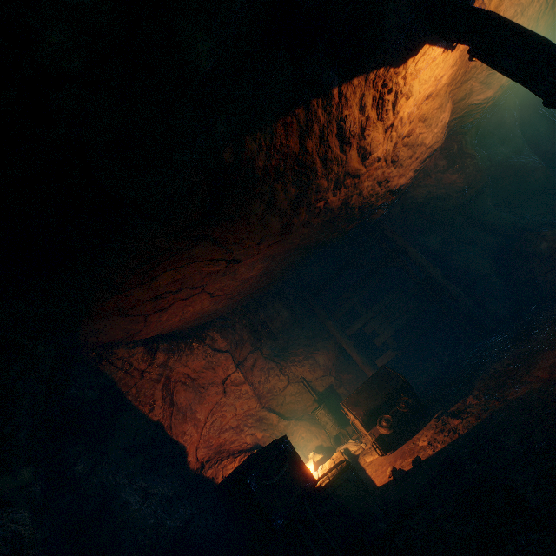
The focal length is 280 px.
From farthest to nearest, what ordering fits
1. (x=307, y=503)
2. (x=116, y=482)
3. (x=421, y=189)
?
(x=421, y=189) > (x=116, y=482) > (x=307, y=503)

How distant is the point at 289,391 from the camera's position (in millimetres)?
9672

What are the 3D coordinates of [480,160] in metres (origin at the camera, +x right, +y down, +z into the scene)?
(6.66, -3.86, 9.12)

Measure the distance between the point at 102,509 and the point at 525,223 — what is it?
12.8 m

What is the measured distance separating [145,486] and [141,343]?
3.06m

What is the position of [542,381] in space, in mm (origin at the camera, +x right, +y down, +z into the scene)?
(4022, 1578, 4227)

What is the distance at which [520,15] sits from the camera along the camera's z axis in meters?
5.36

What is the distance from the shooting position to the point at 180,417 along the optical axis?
757 cm

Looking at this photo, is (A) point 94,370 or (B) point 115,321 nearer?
(B) point 115,321

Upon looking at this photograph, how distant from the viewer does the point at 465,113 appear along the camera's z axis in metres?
7.22

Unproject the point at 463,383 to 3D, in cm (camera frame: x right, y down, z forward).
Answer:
(398, 226, 596)

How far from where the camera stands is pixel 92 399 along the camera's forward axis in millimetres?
5270

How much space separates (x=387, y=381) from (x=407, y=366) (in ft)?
13.9

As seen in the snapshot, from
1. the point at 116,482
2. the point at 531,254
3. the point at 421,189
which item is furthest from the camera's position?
the point at 421,189

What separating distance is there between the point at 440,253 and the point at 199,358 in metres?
8.73

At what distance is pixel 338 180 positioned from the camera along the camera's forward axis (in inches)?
192

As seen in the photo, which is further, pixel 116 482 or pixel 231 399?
pixel 231 399

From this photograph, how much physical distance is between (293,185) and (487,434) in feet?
15.3

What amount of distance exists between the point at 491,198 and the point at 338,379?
8.05 metres

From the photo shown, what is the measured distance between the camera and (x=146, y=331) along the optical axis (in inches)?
237

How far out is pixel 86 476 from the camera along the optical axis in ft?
17.3

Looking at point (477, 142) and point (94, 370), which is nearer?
point (94, 370)

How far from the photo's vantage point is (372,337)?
1084cm
